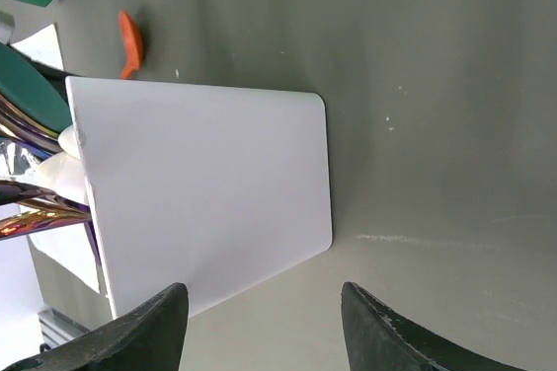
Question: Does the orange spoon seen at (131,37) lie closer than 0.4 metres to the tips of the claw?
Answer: yes

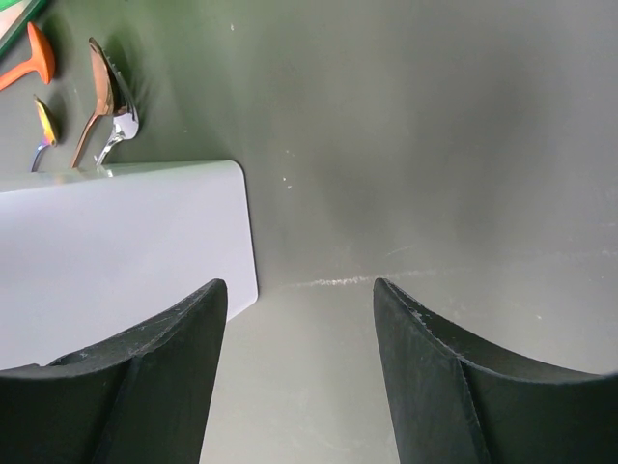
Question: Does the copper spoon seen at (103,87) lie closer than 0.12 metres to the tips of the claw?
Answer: no

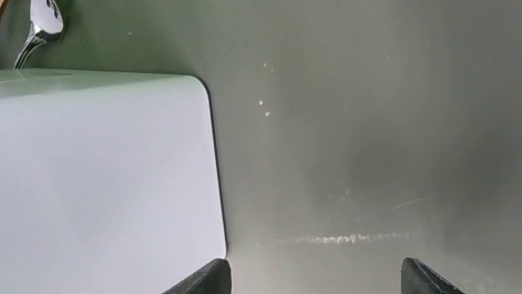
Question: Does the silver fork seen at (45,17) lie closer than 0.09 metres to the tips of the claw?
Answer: no

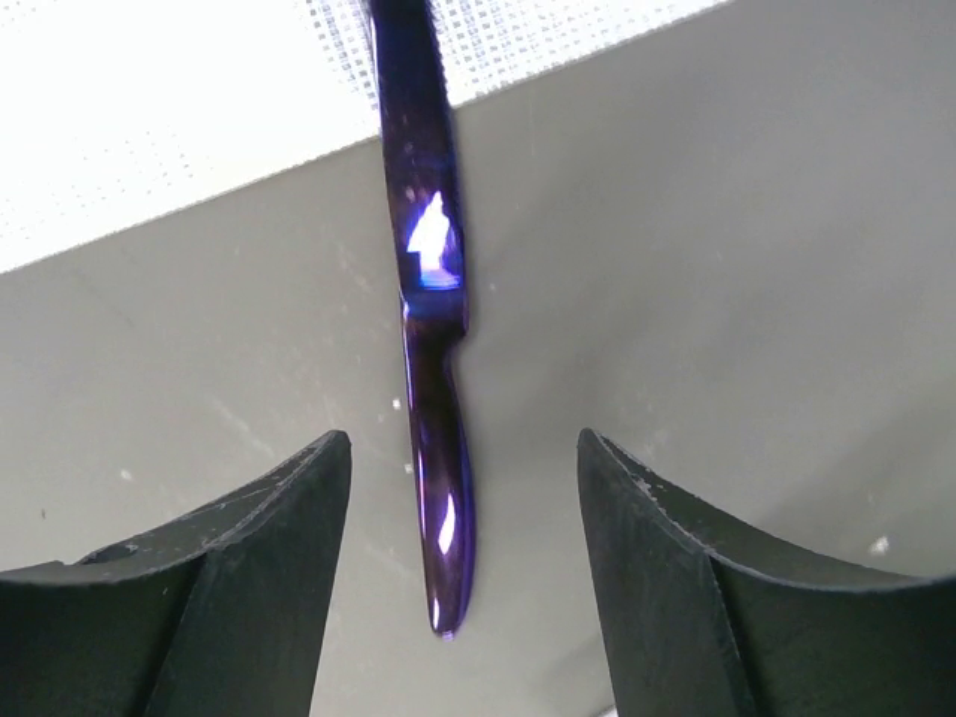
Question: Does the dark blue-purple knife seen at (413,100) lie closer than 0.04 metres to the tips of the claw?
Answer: no

